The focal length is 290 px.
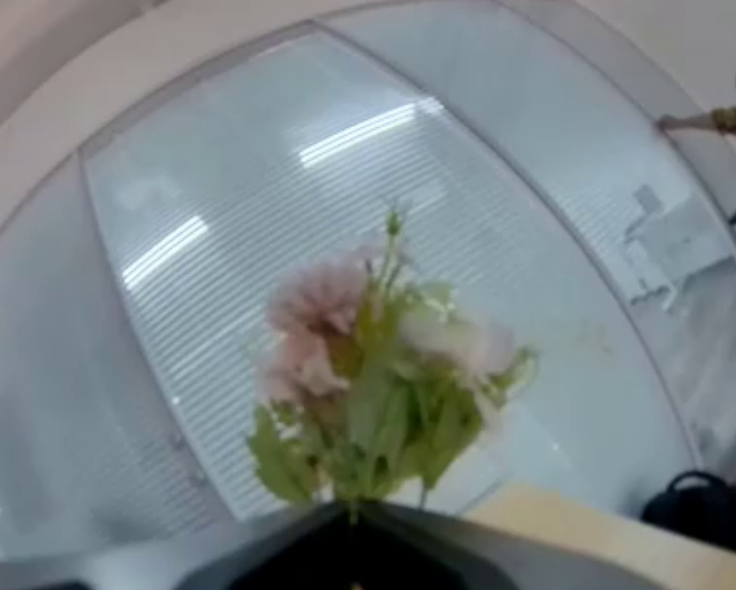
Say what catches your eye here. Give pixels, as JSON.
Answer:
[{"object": "blooms", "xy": [382, 367]}]

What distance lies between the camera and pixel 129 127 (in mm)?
880

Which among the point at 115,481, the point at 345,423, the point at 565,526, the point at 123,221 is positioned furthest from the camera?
the point at 123,221

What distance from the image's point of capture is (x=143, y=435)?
51.5cm

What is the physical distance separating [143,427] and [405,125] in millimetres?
1075

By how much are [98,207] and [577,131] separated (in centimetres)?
160.7

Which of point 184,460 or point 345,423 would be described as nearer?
point 345,423

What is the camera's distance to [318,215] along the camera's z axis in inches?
28.78

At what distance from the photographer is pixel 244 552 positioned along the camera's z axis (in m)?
0.049

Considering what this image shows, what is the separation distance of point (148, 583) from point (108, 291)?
0.905 meters

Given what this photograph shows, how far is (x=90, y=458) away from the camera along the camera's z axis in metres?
0.482

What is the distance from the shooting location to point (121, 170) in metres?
0.798

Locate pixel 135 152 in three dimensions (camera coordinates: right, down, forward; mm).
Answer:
(-771, -527, 826)

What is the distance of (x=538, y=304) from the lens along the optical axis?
2.201 feet

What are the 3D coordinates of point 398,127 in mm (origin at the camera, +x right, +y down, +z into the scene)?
(91, -502, 853)

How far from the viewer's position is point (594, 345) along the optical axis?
0.642 meters

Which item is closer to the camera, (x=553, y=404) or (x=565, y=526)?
(x=565, y=526)

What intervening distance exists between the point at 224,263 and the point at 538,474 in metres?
0.885
